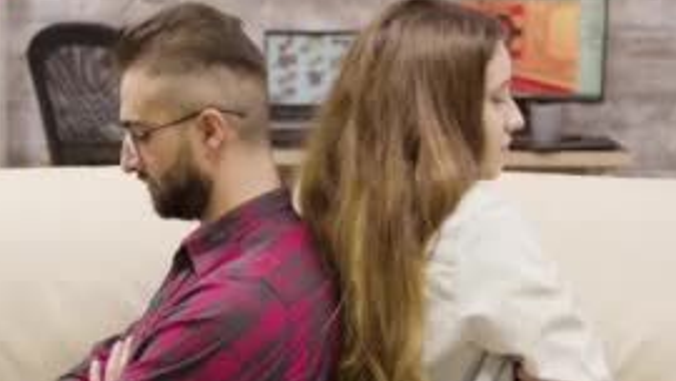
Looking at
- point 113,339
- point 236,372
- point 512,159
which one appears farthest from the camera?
point 512,159

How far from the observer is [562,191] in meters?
3.55

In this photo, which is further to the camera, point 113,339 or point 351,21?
point 351,21

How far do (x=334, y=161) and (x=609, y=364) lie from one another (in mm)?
826

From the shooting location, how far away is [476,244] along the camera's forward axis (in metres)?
2.72

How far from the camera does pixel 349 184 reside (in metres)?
2.77

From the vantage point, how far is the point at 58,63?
6.52m

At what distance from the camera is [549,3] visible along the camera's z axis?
7.04 m

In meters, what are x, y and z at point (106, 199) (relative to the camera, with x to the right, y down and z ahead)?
(-0.38, 0.01, 3.53)

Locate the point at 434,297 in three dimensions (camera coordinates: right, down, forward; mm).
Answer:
(124, 136, 2736)

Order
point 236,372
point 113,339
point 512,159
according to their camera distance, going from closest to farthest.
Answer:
point 236,372, point 113,339, point 512,159

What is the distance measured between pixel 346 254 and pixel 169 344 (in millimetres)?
276

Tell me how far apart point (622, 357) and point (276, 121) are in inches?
143

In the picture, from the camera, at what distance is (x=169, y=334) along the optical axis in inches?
104

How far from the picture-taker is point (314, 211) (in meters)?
2.84

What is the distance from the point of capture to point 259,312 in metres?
2.65

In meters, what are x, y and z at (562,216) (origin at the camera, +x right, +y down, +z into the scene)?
(0.37, 0.04, 3.50)

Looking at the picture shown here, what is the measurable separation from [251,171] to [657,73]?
447 cm

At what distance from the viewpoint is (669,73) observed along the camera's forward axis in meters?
7.09

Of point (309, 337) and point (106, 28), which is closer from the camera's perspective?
point (309, 337)

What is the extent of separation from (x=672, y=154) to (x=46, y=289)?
3.98 m

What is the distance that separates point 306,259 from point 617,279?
88 centimetres
